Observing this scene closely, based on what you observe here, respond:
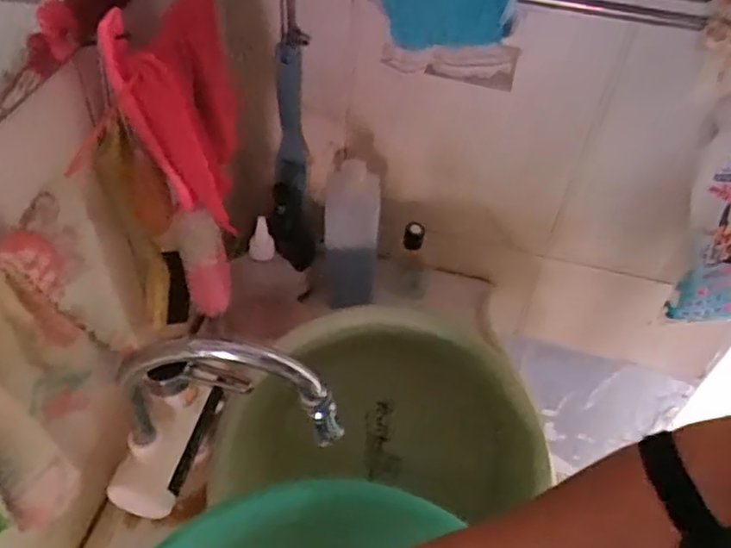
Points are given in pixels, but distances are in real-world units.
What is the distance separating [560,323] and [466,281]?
0.137m

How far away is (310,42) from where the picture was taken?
649mm

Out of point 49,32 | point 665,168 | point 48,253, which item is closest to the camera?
point 48,253

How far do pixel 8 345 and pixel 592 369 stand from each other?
766 millimetres

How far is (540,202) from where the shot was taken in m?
0.747

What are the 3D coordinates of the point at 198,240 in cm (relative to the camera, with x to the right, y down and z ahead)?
(-14.7, -2.9, 58.2)

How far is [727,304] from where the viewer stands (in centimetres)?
68.2

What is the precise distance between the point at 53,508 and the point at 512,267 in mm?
596

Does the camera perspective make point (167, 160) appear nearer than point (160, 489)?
Yes

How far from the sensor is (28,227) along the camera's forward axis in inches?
14.28

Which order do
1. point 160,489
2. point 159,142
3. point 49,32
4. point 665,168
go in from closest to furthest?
point 49,32 < point 159,142 < point 160,489 < point 665,168

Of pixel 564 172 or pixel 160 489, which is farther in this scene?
pixel 564 172

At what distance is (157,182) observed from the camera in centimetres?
52.1

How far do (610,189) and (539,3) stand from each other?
28.3cm

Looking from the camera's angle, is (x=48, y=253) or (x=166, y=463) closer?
(x=48, y=253)

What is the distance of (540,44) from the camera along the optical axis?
0.561 m

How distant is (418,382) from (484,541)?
0.300 metres

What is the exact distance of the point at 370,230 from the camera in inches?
28.37

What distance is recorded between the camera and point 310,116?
0.723 meters

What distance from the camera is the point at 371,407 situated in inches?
29.47

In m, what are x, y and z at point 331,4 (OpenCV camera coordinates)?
(-0.032, -0.249, 0.611)

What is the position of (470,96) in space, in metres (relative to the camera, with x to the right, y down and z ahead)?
(0.101, -0.172, 0.638)

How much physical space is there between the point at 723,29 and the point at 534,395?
0.661 m
